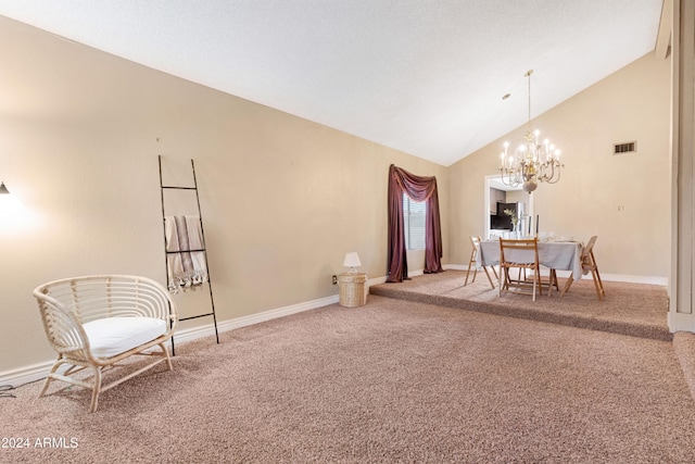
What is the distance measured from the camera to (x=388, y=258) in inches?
219

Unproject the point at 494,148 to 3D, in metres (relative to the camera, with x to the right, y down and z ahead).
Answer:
(3.08, -1.75, 6.56)

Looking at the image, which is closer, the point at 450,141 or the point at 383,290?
the point at 383,290

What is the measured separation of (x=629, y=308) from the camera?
3.57m

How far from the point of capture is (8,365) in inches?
89.7

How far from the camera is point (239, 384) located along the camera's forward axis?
87.4 inches

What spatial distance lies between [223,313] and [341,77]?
9.58 ft

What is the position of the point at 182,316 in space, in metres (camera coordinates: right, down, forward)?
(-1.63, 0.84, 3.11)

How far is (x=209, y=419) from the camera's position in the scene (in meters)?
1.80

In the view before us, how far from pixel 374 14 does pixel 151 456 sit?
352cm

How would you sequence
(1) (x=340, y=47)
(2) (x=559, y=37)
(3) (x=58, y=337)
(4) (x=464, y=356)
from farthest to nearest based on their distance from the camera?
(2) (x=559, y=37) > (1) (x=340, y=47) > (4) (x=464, y=356) > (3) (x=58, y=337)

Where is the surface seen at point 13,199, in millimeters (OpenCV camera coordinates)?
(-2362, -230, 2215)

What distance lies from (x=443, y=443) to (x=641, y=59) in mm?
6766

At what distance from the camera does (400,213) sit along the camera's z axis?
5621 mm

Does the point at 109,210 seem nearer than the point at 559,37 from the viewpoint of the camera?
Yes

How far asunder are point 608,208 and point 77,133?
7.30 metres

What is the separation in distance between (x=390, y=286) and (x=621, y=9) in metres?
4.57

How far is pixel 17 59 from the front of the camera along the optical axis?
2320 millimetres

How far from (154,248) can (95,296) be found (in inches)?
23.0

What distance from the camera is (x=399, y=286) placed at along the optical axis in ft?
16.8

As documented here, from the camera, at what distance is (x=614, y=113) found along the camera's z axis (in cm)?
533

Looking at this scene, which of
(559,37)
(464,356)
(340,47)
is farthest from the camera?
(559,37)

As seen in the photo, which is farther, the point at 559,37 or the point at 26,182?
the point at 559,37
